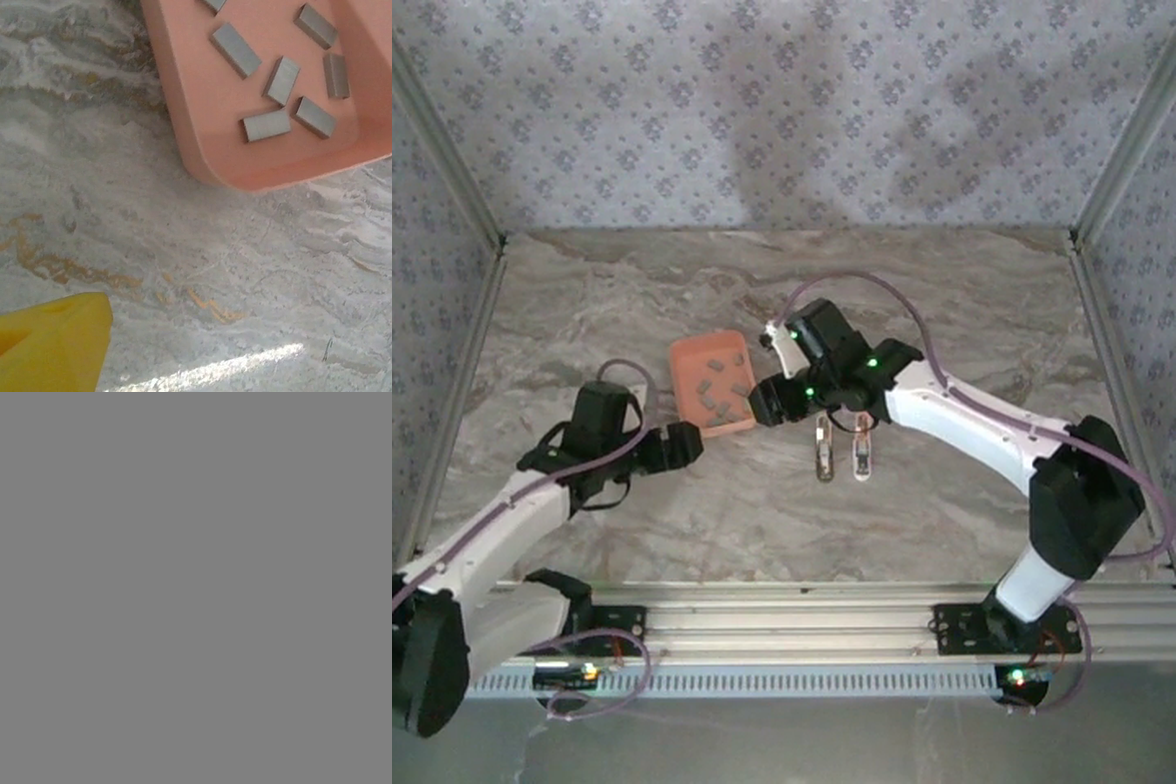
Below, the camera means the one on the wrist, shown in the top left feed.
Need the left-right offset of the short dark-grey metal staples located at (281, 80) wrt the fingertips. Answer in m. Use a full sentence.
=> The left/right displacement of the short dark-grey metal staples located at (281, 80) relative to the tool tip is 0.015 m to the right.
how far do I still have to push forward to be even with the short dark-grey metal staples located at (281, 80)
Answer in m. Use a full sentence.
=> The axial distance from the jaws to the short dark-grey metal staples located at (281, 80) is 0.120 m.
